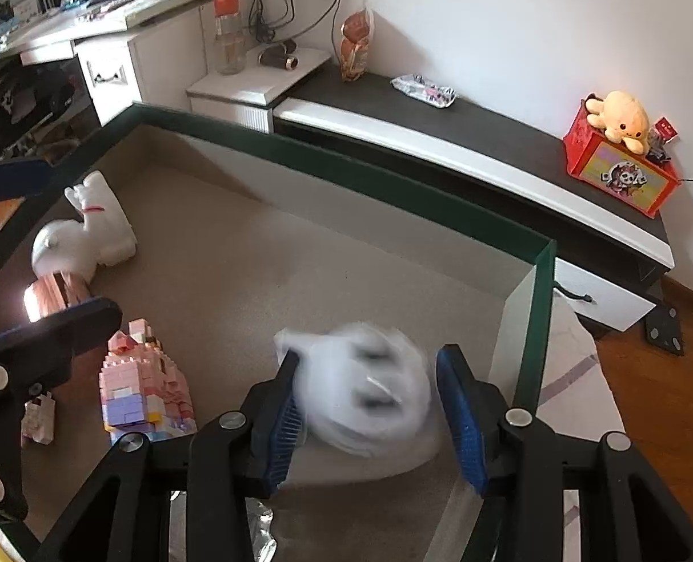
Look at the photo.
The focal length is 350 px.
Is the camera closer to the spot at (265, 406) than to the spot at (264, 100)? Return a boolean.
=> true
The spot at (639, 186) and the spot at (264, 68): which one is nearer to the camera?
=> the spot at (639, 186)
Which is closer: the spot at (574, 61), the spot at (471, 209)?
=> the spot at (471, 209)
Compute the depth of the spot at (637, 151) in camera coordinates. Roughly is fine. Write numbers in words.
=> twenty-four inches
what's the real distance the spot at (471, 209) to the spot at (265, 406)
Roughly is fine. Write numbers in words.
=> five inches
